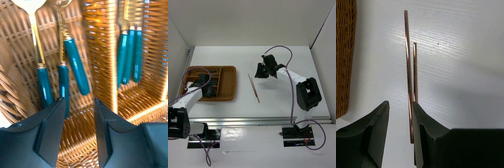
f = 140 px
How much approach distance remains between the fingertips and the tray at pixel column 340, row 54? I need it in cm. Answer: ~12.9 cm
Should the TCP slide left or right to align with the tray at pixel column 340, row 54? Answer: left
